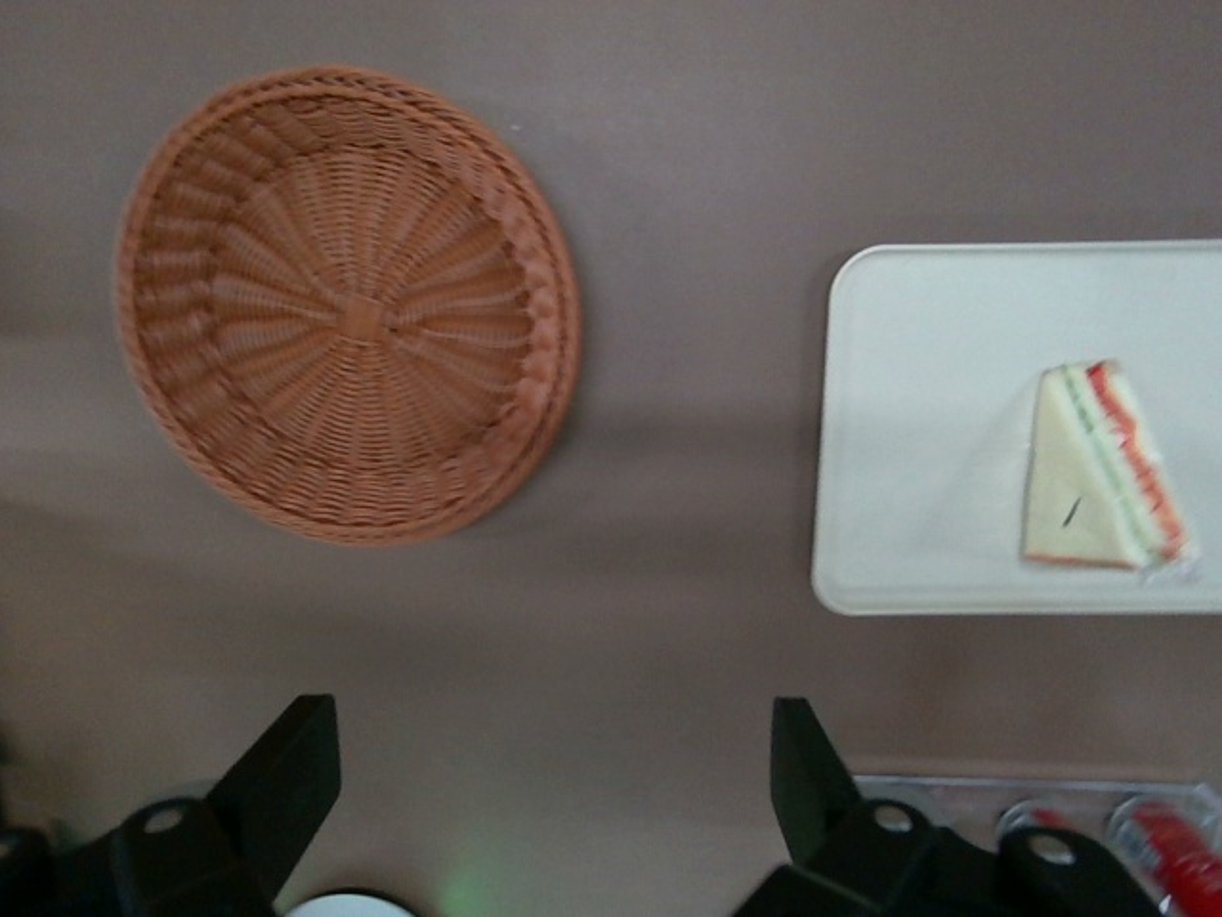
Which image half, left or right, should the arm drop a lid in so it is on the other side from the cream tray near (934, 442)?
left
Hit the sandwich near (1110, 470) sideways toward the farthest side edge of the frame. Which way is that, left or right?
left
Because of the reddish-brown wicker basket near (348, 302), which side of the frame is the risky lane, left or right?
left
